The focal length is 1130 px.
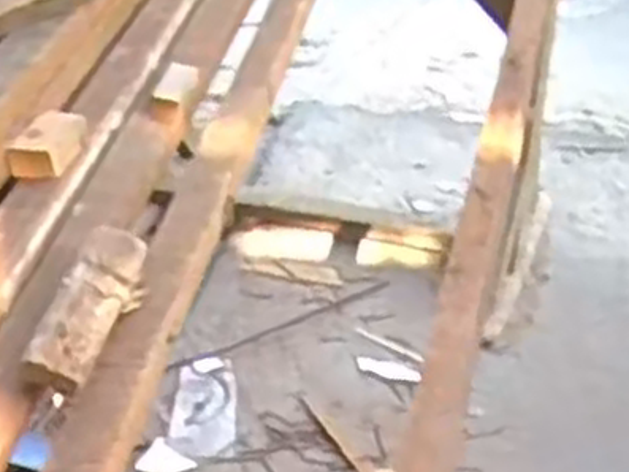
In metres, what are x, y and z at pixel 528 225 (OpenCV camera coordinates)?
(0.457, -0.021, 2.447)

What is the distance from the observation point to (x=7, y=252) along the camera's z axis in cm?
115.3

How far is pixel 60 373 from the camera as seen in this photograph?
100.0 centimetres

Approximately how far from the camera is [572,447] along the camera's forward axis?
6.614 ft

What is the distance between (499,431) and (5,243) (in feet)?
3.810

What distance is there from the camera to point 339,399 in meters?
2.113

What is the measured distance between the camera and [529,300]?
231.3 centimetres

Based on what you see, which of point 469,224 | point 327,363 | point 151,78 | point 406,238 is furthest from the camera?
point 406,238

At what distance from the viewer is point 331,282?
2401 millimetres

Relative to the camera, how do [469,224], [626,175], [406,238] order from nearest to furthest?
[469,224] → [406,238] → [626,175]

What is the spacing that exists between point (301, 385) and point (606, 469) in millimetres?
573

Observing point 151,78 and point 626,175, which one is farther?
point 626,175

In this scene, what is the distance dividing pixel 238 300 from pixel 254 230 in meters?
0.219

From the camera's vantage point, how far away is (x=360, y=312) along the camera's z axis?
232.9cm

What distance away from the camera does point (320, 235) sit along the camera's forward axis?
2514mm

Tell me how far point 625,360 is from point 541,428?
0.794 ft

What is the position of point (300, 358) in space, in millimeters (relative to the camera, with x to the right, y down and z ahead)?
(-28, 242, 2223)

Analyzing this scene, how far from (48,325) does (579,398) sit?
1.306m

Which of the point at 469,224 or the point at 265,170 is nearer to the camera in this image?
the point at 469,224

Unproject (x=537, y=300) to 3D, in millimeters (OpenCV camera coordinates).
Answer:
(452, 131, 2308)

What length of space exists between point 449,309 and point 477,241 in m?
0.108

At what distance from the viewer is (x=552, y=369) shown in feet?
7.037

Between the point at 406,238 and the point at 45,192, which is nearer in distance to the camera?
the point at 45,192
